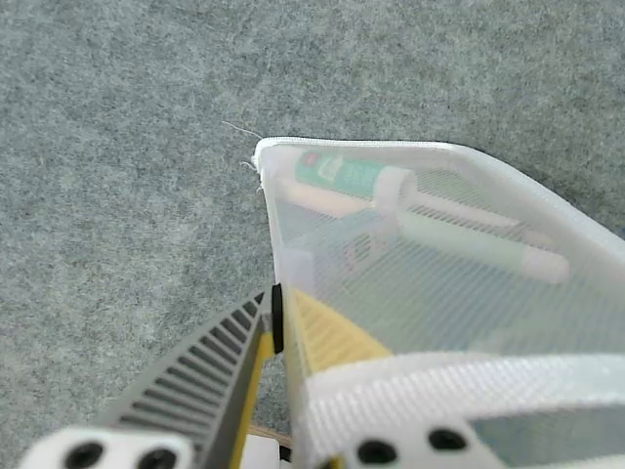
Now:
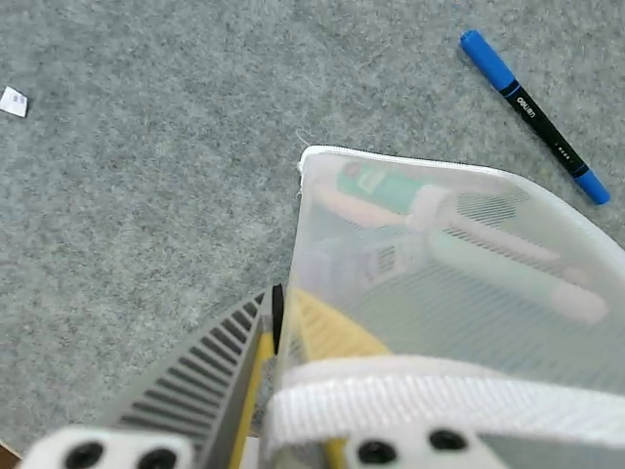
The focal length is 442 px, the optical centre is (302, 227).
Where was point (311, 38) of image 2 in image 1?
[174, 25]
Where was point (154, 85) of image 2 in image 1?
[38, 123]
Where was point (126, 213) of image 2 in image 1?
[53, 255]
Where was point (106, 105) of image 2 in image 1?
[0, 157]
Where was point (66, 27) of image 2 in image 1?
out of view
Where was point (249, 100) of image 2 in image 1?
[134, 107]
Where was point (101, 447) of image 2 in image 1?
on the gripper
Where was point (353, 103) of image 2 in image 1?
[237, 76]
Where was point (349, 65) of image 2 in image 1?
[221, 40]
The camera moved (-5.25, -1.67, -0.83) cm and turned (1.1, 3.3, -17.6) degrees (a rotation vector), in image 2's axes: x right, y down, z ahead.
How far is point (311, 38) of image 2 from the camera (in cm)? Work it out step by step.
Same point in image 1: (174, 25)
Lens distortion: small
Corrected for the turn = (174, 25) rotated by (-1.1, -3.3, 17.6) degrees = (214, -1)
Shift in x = 214 − 311 = -97 px
Pixels from centre = 214 − 302 = -88 px
Depth = (focal length × move right − pixels from centre × move ahead) / shift = (442 × (-5.25) − (-88) × (-0.83)) / (-97) = (-2320.5 − 73.04) / (-97) = -2393.54 / (-97) = 24.7 cm
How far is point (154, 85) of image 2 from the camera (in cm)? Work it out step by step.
Same point in image 1: (38, 123)
Lens distortion: small
Corrected for the turn = (38, 123) rotated by (-1.1, -3.3, 17.6) degrees = (49, 48)
Shift in x = 49 − 154 = -105 px
Pixels from centre = 49 − 302 = -253 px
Depth = (focal length × move right − pixels from centre × move ahead) / shift = (442 × (-5.25) − (-253) × (-0.83)) / (-105) = (-2320.5 − 209.99) / (-105) = -2530.49 / (-105) = 24.1 cm
